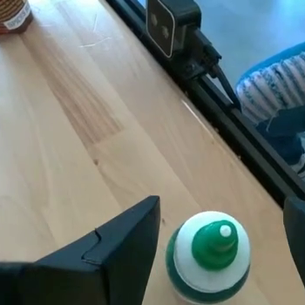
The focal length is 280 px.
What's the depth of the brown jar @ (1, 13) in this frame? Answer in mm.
Around 251 millimeters.
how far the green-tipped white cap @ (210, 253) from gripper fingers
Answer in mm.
Around 22 millimeters.
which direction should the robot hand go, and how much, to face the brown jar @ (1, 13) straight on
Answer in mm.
Left 185 millimeters, up 93 millimeters.
